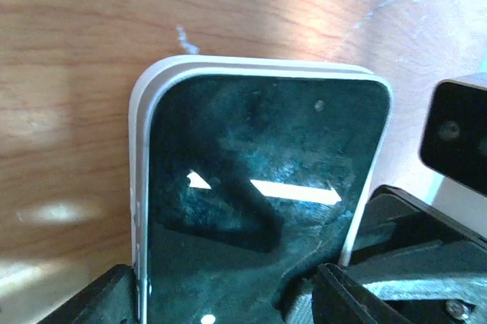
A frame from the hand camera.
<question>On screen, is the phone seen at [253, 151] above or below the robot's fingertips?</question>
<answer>above</answer>
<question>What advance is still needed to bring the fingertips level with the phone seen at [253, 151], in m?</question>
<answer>0.007 m</answer>
